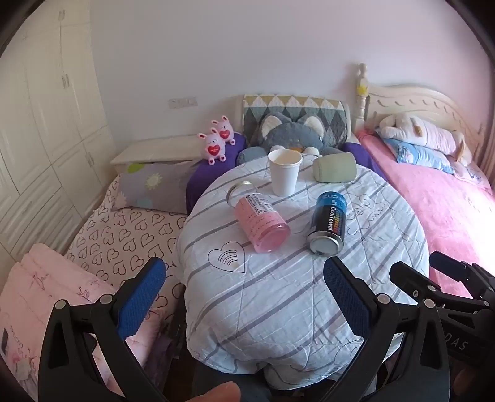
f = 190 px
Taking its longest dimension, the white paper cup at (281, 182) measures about 106 mm.
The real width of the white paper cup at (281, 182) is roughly 59 mm.
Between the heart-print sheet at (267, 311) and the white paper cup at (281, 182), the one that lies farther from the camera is the white paper cup.
